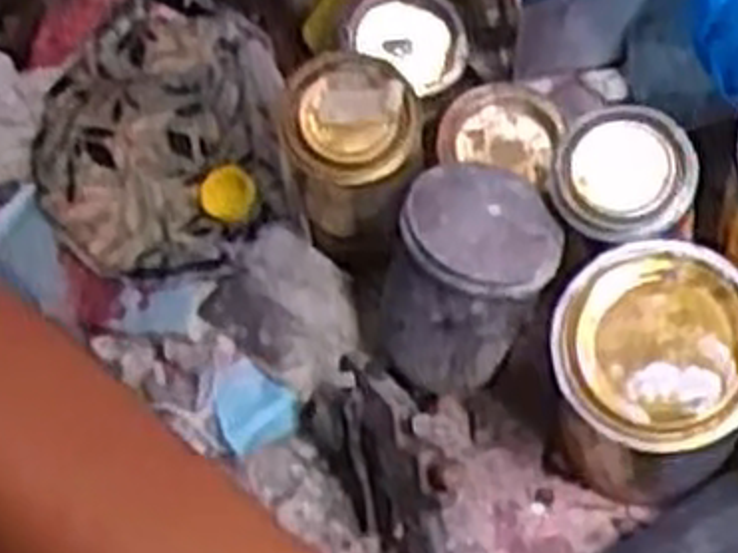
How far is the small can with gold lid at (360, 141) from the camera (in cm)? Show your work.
Endpoints: (351, 53), (351, 252)
Real size ≈ 10.4 cm
Size in pixels = 252 - 53 = 199 px
Focal length ≈ 1460 px
Depth = focal length × real size / size in pixels = 1460 × 10.4 / 199 = 76.3 cm
